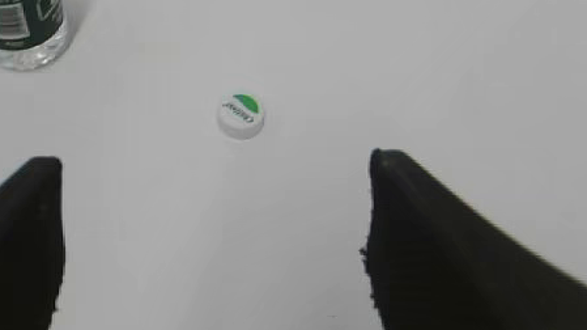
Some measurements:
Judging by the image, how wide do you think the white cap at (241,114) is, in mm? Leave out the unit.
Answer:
30
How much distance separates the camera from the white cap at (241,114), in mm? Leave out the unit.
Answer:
412
